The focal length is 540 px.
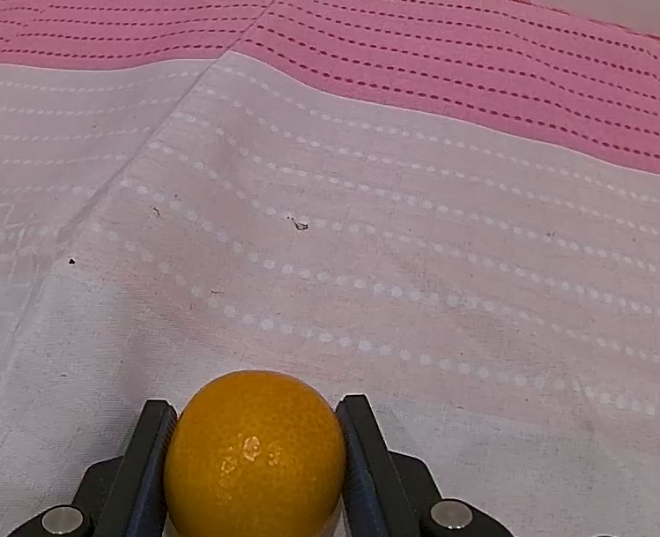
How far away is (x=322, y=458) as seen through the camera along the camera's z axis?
95mm

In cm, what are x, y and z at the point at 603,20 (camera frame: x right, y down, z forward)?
(18.6, -16.1, 30.0)

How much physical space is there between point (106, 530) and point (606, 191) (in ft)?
0.647

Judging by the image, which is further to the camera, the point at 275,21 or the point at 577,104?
the point at 275,21

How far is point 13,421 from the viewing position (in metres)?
0.095

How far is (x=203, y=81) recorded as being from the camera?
0.618 ft

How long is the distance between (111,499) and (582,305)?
0.138m

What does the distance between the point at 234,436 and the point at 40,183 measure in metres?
0.130

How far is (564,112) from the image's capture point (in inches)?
8.75

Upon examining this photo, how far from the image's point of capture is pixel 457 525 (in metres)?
0.076

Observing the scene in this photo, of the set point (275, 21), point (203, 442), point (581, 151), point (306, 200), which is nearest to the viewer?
point (203, 442)

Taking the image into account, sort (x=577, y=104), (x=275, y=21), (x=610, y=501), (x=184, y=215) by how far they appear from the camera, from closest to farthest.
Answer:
1. (x=610, y=501)
2. (x=184, y=215)
3. (x=577, y=104)
4. (x=275, y=21)

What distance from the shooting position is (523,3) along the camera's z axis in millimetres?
296

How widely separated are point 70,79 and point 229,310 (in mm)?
157

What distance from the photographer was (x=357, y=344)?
138 millimetres

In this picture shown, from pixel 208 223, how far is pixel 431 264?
0.214 feet

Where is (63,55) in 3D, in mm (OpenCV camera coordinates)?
(-131, -109, 234)

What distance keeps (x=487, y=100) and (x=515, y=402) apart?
141mm

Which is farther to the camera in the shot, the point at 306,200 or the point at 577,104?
the point at 577,104

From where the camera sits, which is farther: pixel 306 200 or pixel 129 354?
pixel 306 200

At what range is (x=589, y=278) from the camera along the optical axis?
0.524ft

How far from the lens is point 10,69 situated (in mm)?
227

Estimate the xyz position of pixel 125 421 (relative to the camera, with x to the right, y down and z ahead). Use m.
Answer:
(-0.044, 0.034, 0.109)
